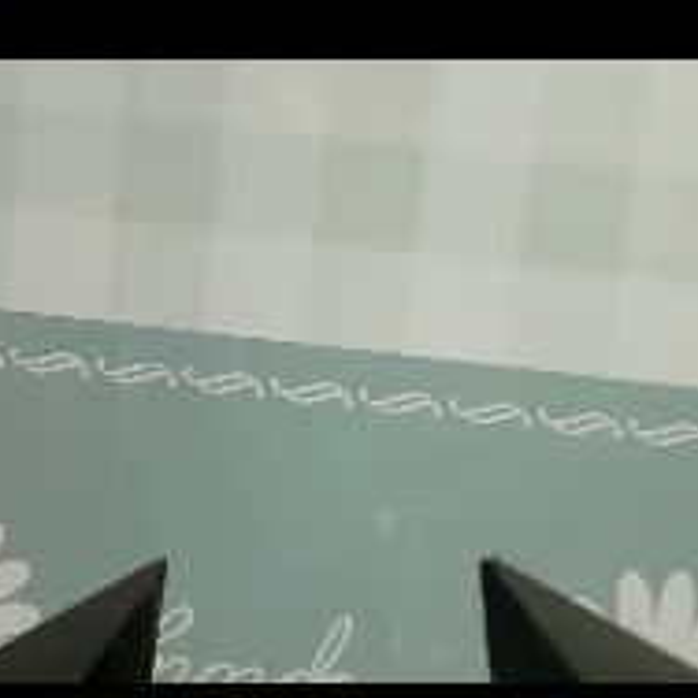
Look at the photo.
Query: Checking: how far is point (61,536) from my camera right now, in mm? Tell me briefly.
Result: About 342mm from the camera.
Query: Give the depth of point (532,521) relative to the camera. (Unit: mm) Tell me briefly.
Result: That's 341mm.
Query: Please compute the straight-line distance between point (224,224) and point (109,113). (Unit: mm) Tell me briefly.
Result: 62mm or so.
Query: If I'm looking through this camera, how far away is point (109,113), in mm? Tell me briefly.
Result: Roughly 338mm from the viewpoint.
Query: What's the distance to point (421,521) from the camera position, in mm? Tell me briefly.
Result: I'd estimate 341mm.
